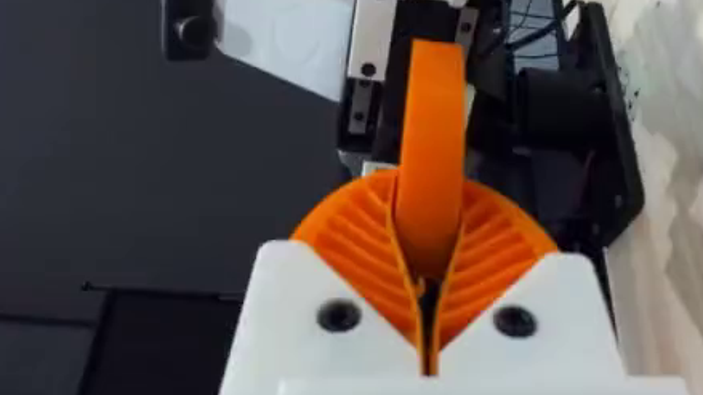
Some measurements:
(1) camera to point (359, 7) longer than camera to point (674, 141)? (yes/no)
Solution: no
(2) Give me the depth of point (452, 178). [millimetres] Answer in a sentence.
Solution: Point (452, 178) sits about 145 mm away.
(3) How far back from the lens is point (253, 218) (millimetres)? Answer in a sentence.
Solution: That's 2300 mm.
